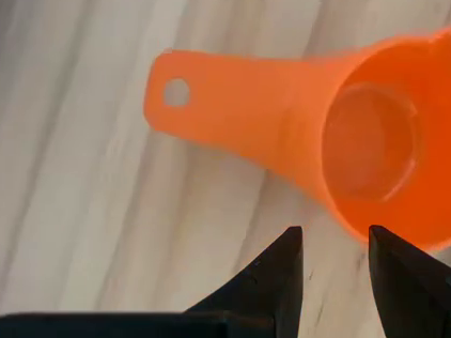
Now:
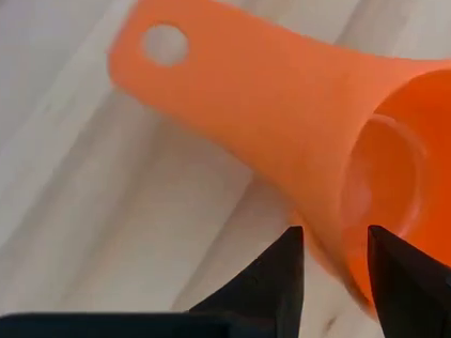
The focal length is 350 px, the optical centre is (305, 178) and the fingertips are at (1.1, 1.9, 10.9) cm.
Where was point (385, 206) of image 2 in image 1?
[385, 162]
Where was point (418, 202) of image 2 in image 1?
[415, 151]
